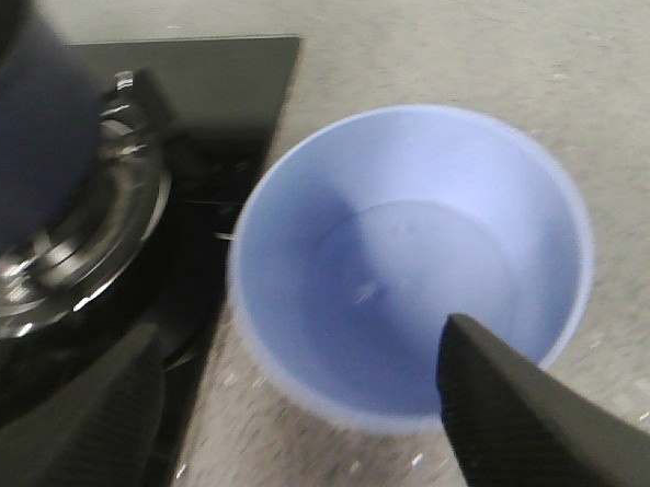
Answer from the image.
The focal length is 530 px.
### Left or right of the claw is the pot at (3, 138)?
Left, I think.

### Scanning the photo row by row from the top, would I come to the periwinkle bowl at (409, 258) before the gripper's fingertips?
Yes.

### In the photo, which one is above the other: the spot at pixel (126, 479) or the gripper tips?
In the photo, the gripper tips are above the spot at pixel (126, 479).

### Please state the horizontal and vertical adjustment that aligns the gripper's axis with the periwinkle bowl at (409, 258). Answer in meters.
The gripper should go 0.059 m to the right and 0.055 m down.

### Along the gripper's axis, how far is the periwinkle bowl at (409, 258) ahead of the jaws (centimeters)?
16.4 cm.

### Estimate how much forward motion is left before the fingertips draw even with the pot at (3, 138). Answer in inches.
5.8 in ahead.

